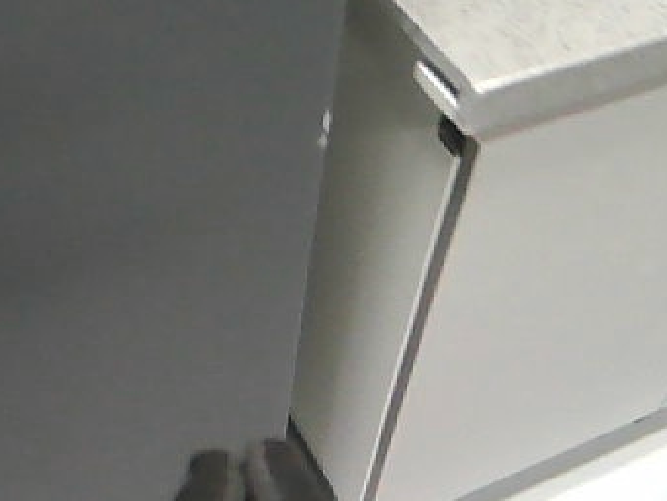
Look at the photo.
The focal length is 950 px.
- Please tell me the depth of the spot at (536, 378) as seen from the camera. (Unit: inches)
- approx. 42.4 in
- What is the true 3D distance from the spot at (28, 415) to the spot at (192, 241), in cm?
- approx. 15.1 cm
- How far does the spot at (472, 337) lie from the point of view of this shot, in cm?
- approx. 92.7 cm
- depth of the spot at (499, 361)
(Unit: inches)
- approx. 39.1 in
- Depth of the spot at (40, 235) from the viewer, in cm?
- approx. 45.5 cm
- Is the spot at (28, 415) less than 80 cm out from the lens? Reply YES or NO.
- YES
